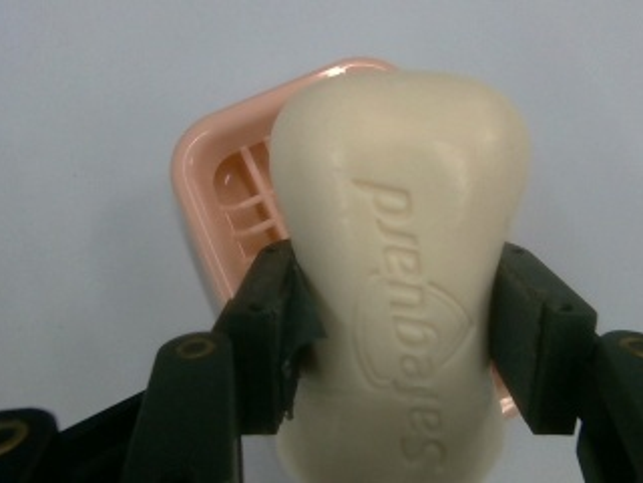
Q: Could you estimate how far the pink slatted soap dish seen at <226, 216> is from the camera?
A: 14.5 centimeters from the camera.
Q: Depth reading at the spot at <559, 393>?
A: 7.0 centimeters, roughly.
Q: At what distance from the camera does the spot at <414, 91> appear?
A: The spot at <414, 91> sits about 7.8 centimeters away.
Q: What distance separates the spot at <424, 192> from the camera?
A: Roughly 7.4 centimeters from the viewpoint.
